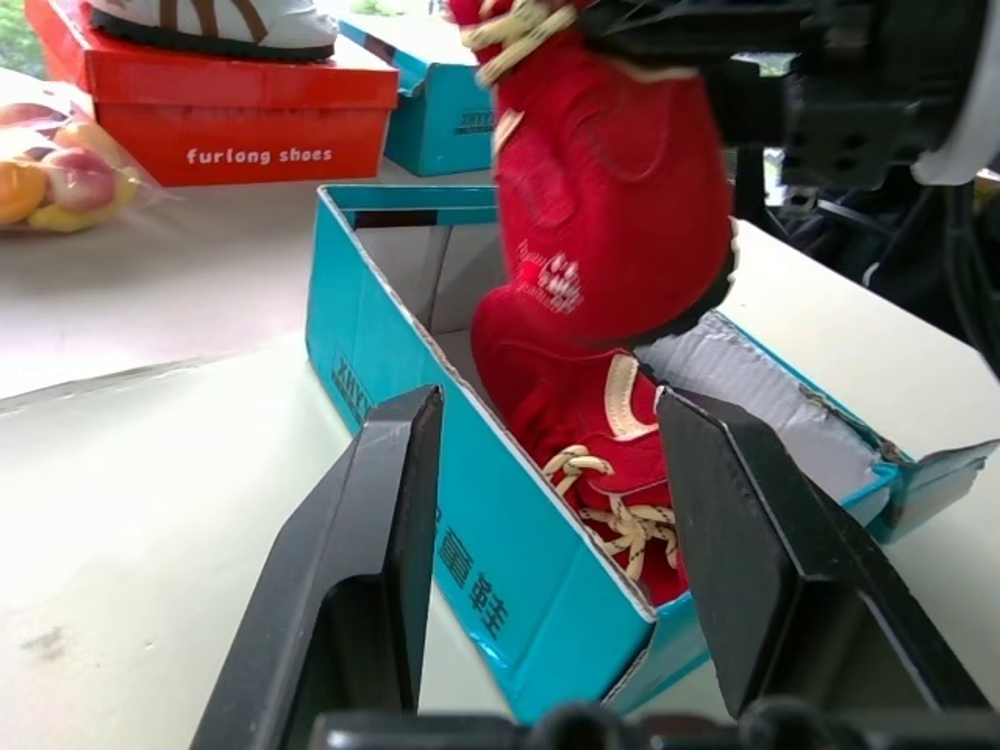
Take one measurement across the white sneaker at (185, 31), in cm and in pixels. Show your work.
True size ≈ 14.4 cm
Edge pixels: (103, 31), (336, 31)
Apparent size = 336 - 103 = 233 px
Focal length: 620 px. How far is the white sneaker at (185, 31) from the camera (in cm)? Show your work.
Distance = focal length × true size / apparent size = 620 × 14.4 / 233 = 38.3 cm
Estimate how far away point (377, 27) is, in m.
0.520
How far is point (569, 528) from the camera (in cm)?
15.4
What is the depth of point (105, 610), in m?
0.191
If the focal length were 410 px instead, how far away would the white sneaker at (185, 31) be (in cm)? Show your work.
Distance = focal length × true size / apparent size = 410 × 14.4 / 233 = 25.3 cm
